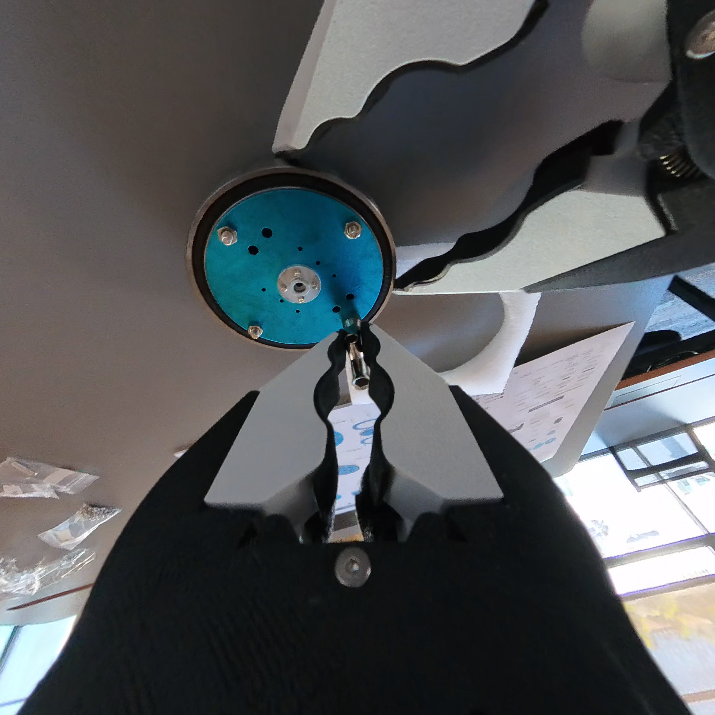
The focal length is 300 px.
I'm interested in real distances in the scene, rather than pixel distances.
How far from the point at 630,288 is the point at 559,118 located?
0.147m

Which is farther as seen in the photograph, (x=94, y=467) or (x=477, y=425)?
(x=94, y=467)

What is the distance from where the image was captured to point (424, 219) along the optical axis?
155 millimetres

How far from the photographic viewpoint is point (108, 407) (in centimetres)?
21.8

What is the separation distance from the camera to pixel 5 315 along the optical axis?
156mm

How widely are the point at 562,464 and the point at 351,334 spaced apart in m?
0.515

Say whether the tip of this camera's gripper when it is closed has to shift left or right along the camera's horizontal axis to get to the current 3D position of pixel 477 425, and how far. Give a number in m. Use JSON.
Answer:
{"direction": "right", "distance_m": 0.035}

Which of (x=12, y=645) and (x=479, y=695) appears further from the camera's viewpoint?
(x=12, y=645)

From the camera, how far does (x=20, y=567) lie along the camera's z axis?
1.271 ft

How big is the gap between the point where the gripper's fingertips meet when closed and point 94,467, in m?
0.285

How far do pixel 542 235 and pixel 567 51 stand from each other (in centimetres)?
8.9

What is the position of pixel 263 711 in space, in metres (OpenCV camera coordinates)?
(-0.012, 0.044, 0.037)

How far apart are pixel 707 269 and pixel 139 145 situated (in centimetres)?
291.7

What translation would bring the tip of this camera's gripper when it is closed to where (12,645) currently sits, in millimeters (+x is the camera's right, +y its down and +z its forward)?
(-4299, 3612, 3590)

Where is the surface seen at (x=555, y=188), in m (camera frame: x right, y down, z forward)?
(0.053, -0.045, 0.080)

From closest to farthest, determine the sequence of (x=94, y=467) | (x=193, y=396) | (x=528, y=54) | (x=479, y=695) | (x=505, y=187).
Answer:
(x=479, y=695) < (x=528, y=54) < (x=505, y=187) < (x=193, y=396) < (x=94, y=467)

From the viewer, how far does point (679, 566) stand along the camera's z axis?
2400 mm

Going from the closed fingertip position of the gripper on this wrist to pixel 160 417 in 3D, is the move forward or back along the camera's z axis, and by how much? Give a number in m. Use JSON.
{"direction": "forward", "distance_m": 0.083}

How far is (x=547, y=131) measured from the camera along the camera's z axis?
0.135 metres

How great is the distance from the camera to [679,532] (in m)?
2.520

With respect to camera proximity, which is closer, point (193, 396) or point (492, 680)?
point (492, 680)

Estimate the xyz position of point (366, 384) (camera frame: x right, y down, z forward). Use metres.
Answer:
(0.004, 0.012, 0.138)

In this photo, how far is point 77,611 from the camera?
663mm

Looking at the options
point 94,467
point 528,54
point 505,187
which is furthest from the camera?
point 94,467

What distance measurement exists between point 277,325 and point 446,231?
0.338 ft

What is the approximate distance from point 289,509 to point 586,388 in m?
0.353

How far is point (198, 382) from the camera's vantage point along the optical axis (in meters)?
0.215
